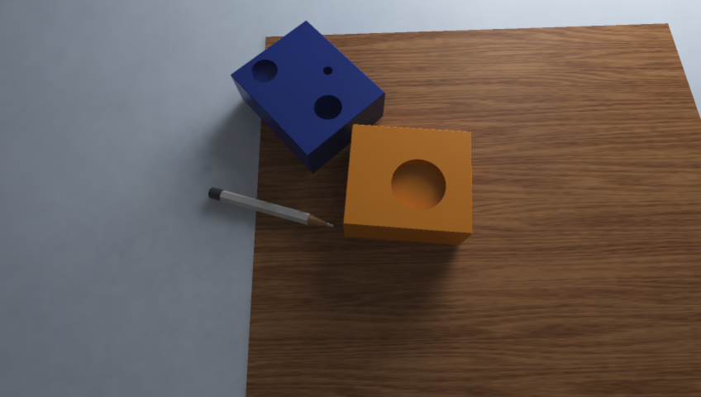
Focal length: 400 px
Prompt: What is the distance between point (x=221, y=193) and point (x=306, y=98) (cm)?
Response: 11.0

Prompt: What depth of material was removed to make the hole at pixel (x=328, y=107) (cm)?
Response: 1.9

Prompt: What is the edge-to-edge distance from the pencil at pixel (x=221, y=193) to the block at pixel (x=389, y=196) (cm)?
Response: 1.0

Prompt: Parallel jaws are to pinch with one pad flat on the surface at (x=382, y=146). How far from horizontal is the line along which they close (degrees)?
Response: 90

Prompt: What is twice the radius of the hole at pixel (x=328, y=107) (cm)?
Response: 2.4

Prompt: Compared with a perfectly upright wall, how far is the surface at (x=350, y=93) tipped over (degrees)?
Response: 90

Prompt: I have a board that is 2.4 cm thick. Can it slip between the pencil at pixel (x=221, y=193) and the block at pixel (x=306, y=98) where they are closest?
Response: Yep.

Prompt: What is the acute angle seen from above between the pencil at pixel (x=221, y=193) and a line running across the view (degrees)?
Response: 16

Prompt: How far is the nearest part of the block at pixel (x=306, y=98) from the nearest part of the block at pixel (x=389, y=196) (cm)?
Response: 0.4

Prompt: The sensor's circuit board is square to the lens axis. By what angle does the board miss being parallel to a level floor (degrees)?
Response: 19

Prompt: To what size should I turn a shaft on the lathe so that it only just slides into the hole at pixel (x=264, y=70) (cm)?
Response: 2.4

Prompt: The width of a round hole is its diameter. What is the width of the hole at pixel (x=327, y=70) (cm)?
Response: 0.8

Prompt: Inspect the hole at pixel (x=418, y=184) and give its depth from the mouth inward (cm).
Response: 0.8

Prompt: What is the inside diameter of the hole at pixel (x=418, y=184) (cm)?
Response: 4.2

